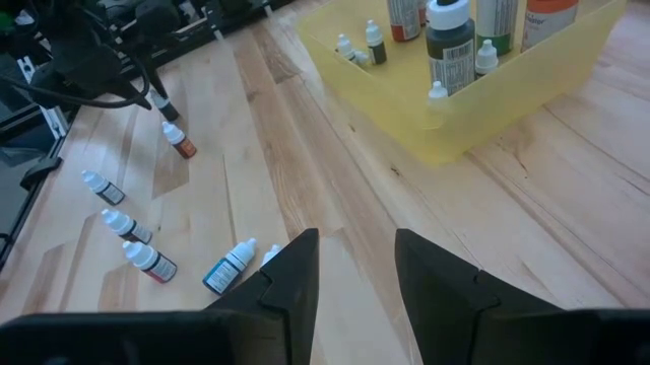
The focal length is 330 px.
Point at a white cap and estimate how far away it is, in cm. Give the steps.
Location: (448, 16)
Endpoints: (427, 15), (469, 15)
Apparent size = 469 − 427 = 42 px
Real size ≈ 3.0 cm
Distance = focal length × real size ÷ apparent size = 330 × 3.0 ÷ 42 = 23.6 cm
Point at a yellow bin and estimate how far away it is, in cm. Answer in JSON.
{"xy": [439, 130], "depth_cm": 23.0}
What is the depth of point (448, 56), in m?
0.26
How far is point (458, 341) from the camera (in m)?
0.07
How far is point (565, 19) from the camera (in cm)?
25.1
